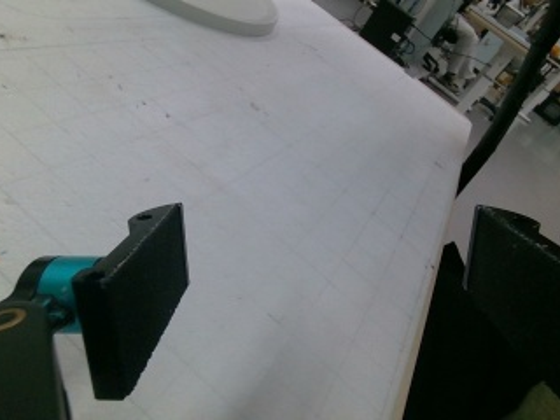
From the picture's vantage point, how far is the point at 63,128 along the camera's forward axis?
0.582 feet

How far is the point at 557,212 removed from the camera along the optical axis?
243.6 centimetres

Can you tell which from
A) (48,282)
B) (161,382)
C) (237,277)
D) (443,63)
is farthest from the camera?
(443,63)

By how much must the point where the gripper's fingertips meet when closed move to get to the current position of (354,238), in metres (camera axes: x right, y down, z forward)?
(0.031, 0.010, 0.111)

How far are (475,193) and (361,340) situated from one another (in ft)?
6.73

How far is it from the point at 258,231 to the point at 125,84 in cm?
11.9

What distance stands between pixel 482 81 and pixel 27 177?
2996 millimetres

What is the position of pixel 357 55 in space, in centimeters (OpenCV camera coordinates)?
(10.6, -21.0, 51.0)

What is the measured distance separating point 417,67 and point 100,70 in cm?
319.8

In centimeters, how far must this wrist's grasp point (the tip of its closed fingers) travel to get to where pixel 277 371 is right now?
6.4

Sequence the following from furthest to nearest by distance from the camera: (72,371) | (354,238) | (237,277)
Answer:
(354,238) > (237,277) > (72,371)

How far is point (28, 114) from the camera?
0.17 m

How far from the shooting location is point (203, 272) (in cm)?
16.0

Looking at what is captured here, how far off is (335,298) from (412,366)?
4.8 centimetres

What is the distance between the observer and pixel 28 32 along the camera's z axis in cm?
21.3

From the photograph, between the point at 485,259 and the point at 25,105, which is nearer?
the point at 485,259

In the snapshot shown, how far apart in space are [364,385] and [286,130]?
17.8 centimetres

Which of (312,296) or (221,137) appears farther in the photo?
(221,137)

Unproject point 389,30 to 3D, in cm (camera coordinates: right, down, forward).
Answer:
(75.7, -123.8, 258.9)

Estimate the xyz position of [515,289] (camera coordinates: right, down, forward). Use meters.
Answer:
(0.051, 0.017, 0.081)

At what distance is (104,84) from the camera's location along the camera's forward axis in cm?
21.3

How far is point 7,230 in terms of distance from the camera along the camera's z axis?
13.3 cm

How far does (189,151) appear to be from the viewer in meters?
0.21

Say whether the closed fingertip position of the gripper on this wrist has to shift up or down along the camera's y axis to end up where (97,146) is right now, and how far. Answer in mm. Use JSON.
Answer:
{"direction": "up", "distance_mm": 37}

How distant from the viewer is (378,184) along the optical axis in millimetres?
286

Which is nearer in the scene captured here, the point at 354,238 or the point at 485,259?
the point at 485,259

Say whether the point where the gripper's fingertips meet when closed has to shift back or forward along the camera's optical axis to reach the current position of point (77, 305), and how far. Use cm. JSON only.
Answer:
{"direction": "back", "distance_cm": 4.9}
